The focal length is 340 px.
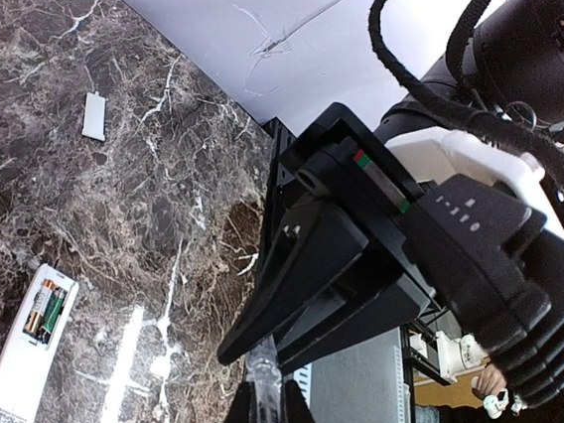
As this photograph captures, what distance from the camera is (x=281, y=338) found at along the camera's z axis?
0.420ft

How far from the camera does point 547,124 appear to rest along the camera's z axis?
108 millimetres

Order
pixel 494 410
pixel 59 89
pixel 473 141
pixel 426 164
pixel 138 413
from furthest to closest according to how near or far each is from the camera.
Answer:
1. pixel 494 410
2. pixel 59 89
3. pixel 138 413
4. pixel 426 164
5. pixel 473 141

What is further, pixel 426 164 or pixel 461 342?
pixel 461 342

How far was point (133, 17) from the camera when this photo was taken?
0.441 m

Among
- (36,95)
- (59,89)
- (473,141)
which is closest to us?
(473,141)

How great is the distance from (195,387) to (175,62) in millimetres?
457

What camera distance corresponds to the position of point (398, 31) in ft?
1.759

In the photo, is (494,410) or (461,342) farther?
(461,342)

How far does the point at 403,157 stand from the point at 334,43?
53.3 centimetres

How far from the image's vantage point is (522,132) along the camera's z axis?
0.214 feet

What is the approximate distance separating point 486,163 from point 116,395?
29.1 cm

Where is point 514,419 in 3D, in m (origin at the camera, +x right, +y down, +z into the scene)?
(0.641, 0.555, 0.655)

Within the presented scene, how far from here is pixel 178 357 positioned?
294mm

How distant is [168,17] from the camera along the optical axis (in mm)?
522

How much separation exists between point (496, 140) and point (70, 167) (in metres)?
0.327

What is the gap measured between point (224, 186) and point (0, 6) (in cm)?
38.3

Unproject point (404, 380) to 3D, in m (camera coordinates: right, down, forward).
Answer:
(0.293, 0.395, 0.700)

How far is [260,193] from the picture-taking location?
1.733 ft

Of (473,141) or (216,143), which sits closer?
(473,141)

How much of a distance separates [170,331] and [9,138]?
237 mm

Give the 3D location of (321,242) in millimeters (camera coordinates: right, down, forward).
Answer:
(13, 11, 115)

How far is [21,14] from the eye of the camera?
10.60 inches
